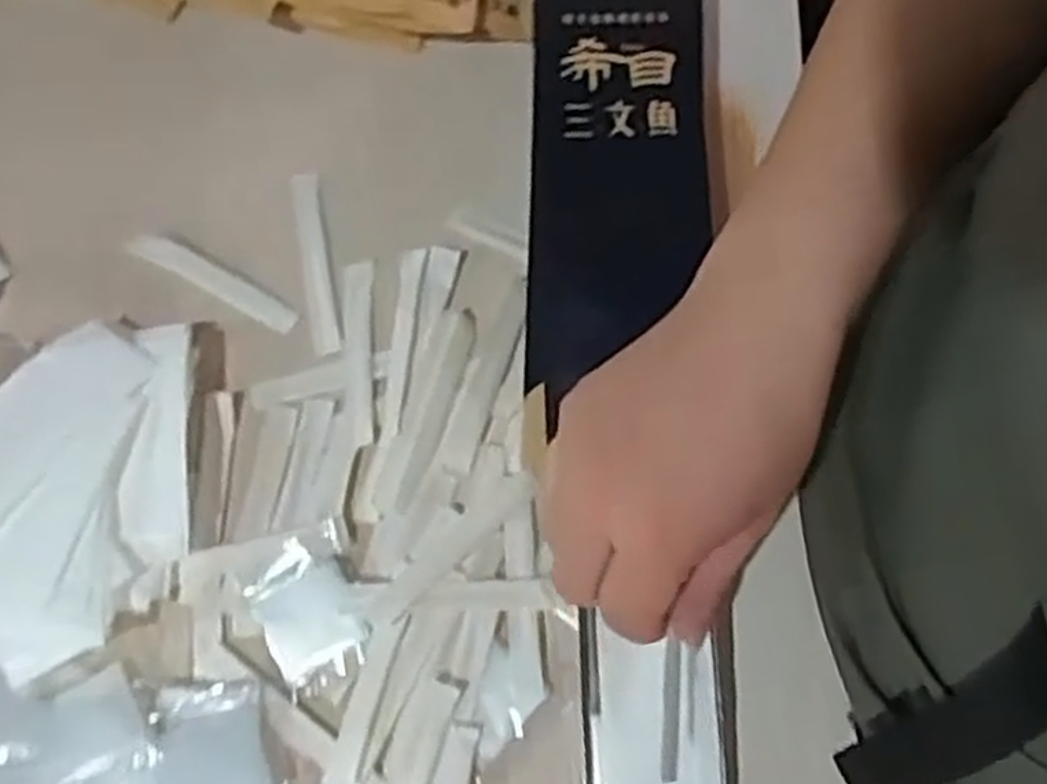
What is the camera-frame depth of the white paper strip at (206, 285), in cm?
45.8
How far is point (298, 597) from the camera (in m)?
0.41
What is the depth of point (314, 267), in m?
0.46
